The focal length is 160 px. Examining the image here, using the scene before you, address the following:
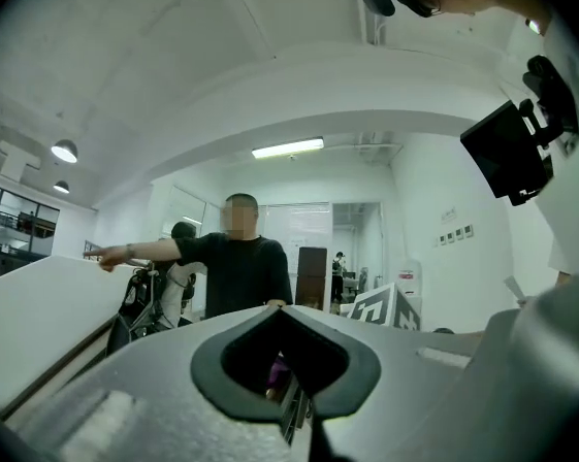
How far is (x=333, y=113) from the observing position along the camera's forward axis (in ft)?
2.748

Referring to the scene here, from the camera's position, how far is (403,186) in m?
2.048

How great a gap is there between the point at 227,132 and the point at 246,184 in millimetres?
2245

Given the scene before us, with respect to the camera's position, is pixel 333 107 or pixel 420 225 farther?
pixel 420 225

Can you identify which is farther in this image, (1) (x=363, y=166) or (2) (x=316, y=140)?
(1) (x=363, y=166)

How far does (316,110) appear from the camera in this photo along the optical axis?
2.848 feet

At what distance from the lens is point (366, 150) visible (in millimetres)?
2495

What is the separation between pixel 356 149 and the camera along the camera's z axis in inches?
105.59

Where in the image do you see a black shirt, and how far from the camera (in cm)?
(245, 270), 68.8 cm

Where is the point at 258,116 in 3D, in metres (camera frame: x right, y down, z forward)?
(-0.222, -0.884, 1.009)

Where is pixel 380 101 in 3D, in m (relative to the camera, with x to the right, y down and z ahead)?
(0.601, -0.824, 0.753)

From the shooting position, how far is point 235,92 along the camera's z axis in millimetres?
1241

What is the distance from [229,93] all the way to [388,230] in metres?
2.844

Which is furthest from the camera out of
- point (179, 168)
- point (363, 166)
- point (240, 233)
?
point (363, 166)

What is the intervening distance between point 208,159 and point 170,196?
1.462 meters

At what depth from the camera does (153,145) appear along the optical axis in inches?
60.57

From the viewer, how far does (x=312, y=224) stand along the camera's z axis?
106.14 inches

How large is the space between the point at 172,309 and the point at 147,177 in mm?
1933
